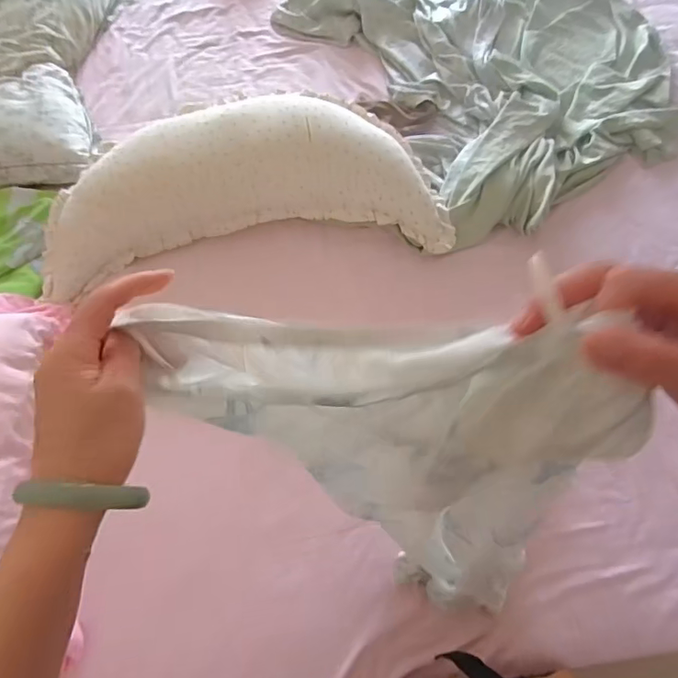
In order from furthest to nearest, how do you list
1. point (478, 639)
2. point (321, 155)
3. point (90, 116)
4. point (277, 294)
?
point (90, 116) → point (277, 294) → point (321, 155) → point (478, 639)

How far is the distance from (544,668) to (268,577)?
0.45 m

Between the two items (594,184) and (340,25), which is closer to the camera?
(594,184)

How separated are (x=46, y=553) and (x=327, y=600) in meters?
0.65

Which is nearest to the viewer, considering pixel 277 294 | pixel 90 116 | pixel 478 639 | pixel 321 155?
pixel 478 639

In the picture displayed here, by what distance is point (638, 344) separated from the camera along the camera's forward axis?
219 mm

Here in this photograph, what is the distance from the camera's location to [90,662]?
0.83 meters

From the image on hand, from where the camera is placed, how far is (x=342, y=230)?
1.06 metres

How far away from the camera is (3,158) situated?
1.11 m

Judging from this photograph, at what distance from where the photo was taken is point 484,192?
0.99m

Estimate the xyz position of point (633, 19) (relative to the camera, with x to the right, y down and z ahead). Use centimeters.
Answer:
(72.0, -78.2, 119.6)

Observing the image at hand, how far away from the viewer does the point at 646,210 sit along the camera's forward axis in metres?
0.99

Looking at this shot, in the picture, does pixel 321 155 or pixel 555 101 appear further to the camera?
pixel 555 101

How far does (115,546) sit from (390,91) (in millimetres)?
1073

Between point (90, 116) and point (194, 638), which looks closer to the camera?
point (194, 638)

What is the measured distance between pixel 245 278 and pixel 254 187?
0.19m

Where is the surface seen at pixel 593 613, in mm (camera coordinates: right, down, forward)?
(403, 430, 819)

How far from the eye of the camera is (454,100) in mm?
1143

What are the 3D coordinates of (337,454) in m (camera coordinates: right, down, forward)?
(-0.001, 0.142, 0.650)

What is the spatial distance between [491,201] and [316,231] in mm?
357

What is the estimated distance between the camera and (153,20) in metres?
1.33

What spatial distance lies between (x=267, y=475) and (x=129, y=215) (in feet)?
1.89

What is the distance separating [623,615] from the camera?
81.8 centimetres
